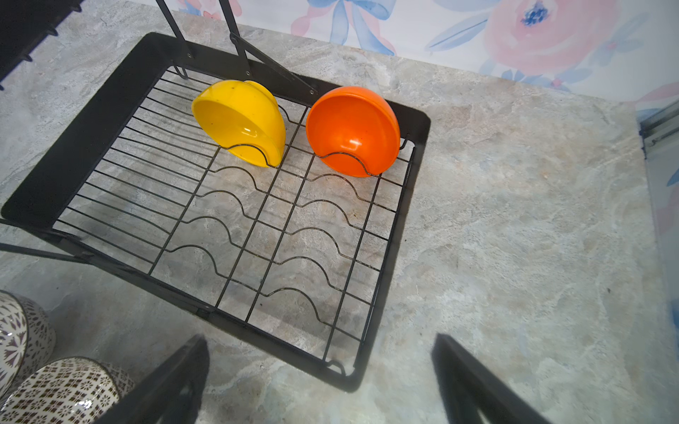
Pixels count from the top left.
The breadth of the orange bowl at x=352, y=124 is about 0.11 m.
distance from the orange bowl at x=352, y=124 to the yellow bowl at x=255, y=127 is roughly 0.11 m
